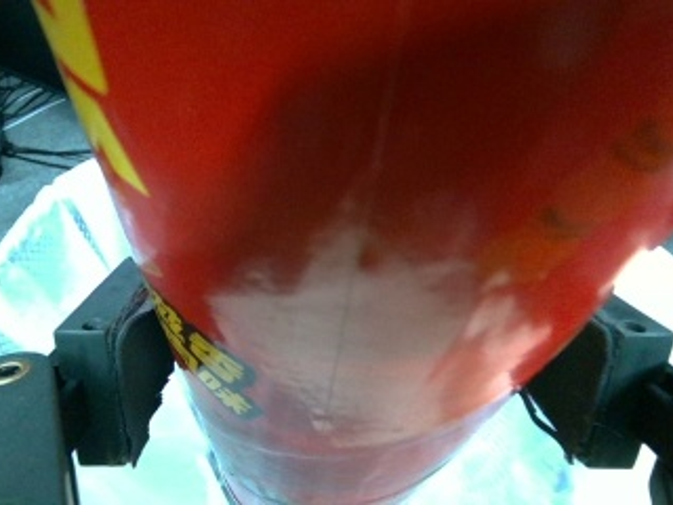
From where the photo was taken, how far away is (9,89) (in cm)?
177.7

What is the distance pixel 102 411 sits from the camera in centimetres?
7.2

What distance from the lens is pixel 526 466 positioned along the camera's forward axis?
0.410 m

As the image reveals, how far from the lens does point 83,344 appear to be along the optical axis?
68 millimetres

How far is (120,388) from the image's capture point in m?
0.071

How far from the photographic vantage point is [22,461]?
0.161ft
